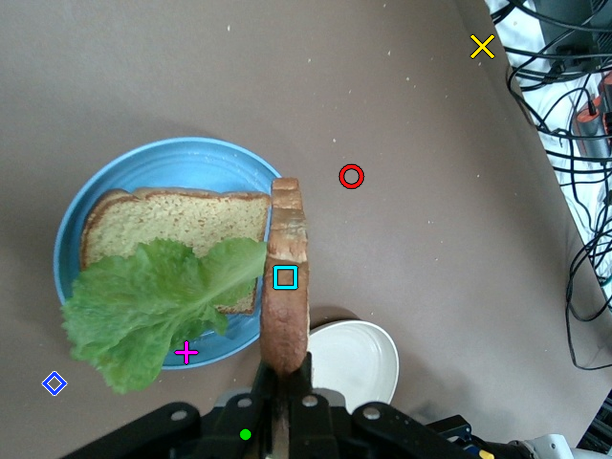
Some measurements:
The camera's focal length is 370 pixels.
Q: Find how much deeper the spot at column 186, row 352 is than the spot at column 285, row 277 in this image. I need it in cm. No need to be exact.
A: 19 cm
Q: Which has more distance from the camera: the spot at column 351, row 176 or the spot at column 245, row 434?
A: the spot at column 351, row 176
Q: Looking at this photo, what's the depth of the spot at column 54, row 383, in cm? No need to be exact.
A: 31 cm
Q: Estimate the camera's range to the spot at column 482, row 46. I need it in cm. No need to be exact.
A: 43 cm
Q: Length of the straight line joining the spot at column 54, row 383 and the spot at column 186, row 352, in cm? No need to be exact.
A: 11 cm
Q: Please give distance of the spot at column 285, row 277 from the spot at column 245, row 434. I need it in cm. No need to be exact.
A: 6 cm
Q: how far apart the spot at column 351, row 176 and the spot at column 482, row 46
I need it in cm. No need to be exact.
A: 23 cm
